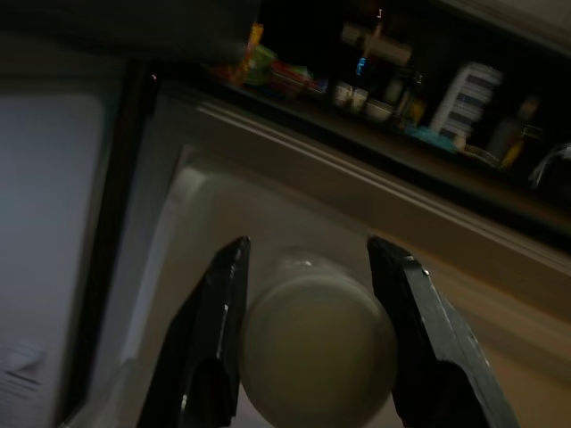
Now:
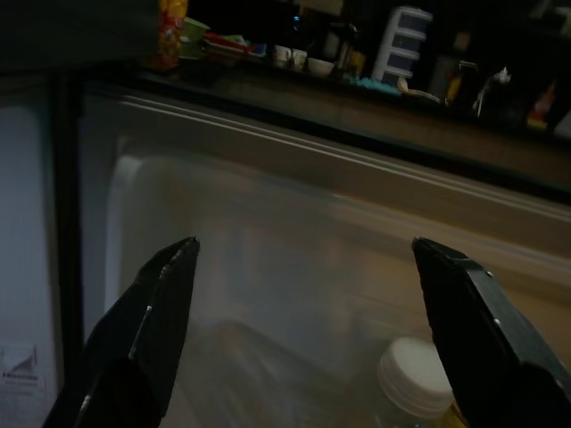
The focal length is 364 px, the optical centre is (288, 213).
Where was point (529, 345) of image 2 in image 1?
on the gripper
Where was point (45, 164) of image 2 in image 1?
[101, 160]
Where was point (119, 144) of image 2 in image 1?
[184, 154]
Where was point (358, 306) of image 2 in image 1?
hidden
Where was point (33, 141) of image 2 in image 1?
[95, 134]
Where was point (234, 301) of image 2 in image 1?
hidden
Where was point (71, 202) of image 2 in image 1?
[118, 205]
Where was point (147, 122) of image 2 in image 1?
[219, 135]
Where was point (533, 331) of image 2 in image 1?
on the gripper
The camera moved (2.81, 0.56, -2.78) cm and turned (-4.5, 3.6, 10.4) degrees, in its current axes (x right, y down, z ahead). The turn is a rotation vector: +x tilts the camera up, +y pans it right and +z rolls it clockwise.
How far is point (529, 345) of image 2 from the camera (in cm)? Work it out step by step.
In image 1: it moves with the camera, so can't triangulate
Depth ≈ 6.5 cm
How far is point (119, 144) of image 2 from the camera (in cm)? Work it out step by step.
In image 1: (184, 154)
Lens distortion: small
With the camera's turn undone = (184, 154) rotated by (4.5, -3.6, -10.4) degrees = (145, 146)
Disparity in x = 145 − 119 = 26 px
Pixels from centre = 145 − 288 = -143 px
Depth = (focal length × move right − pixels from centre × move ahead) ÷ disparity = (364 × 2.81 − (-143) × (-2.78)) ÷ 26 = (1022.84 − 397.54) ÷ 26 = 625.3 ÷ 26 = 24.0 cm
